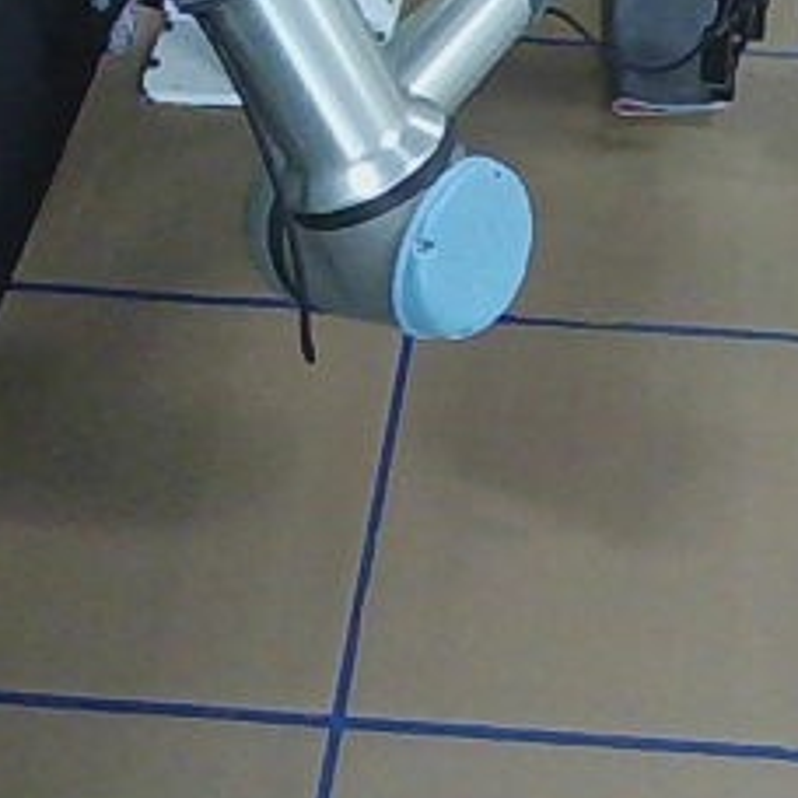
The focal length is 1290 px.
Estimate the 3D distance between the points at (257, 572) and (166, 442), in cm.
16.2
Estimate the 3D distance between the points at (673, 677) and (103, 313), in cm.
65.3
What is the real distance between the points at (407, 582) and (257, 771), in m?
0.190
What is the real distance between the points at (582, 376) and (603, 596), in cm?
22.7
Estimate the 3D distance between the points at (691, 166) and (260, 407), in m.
0.511
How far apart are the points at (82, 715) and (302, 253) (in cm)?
45.2
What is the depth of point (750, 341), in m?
1.239
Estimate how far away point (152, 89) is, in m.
1.423
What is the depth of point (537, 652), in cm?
105.7
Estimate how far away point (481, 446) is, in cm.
117.1
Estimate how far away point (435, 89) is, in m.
0.978
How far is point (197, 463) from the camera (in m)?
1.159
